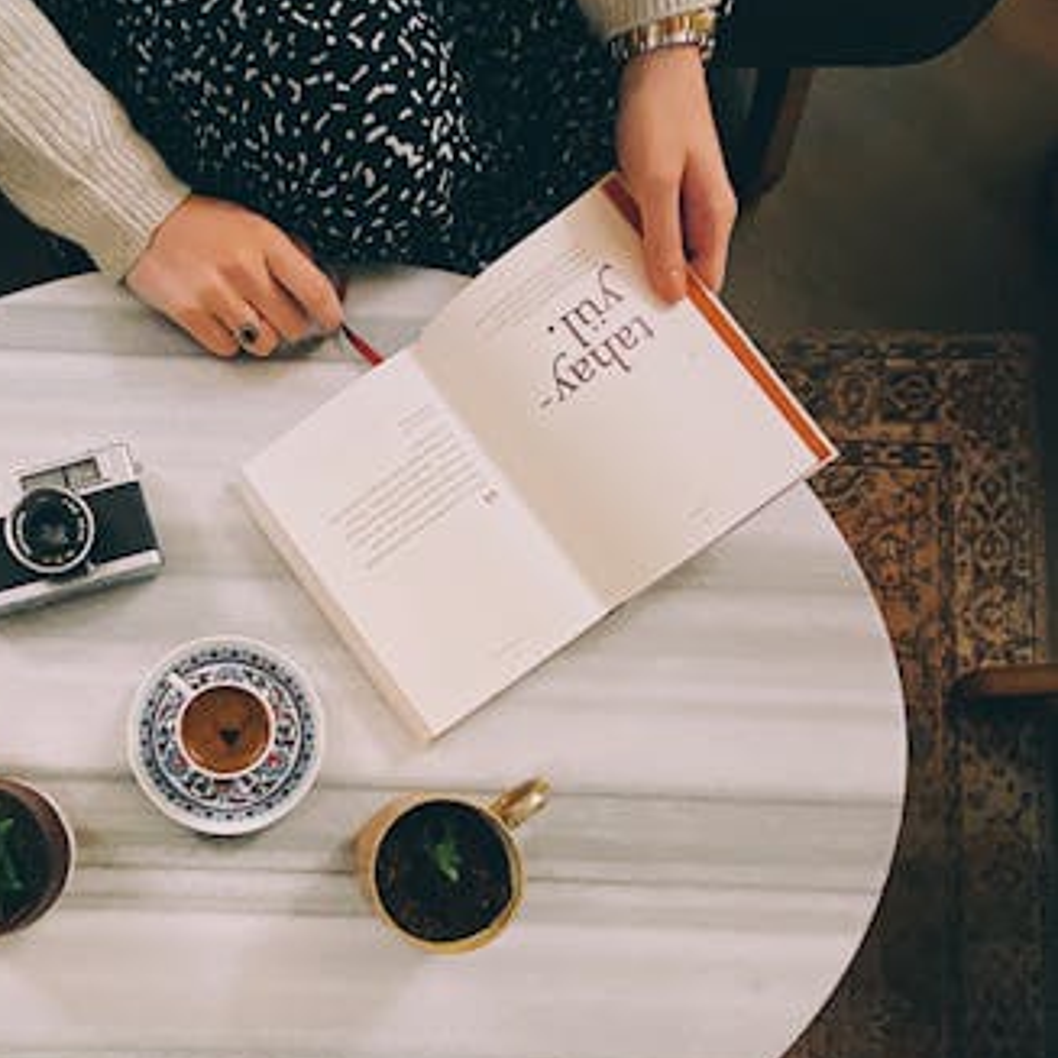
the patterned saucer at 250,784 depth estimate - 3.9 ft
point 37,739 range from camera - 4.0 ft
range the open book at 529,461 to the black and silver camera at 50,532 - 0.9 ft
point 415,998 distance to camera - 4.0 ft
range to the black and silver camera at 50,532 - 4.0 ft
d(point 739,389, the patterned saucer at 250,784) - 1.2 ft
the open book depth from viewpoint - 4.0 ft
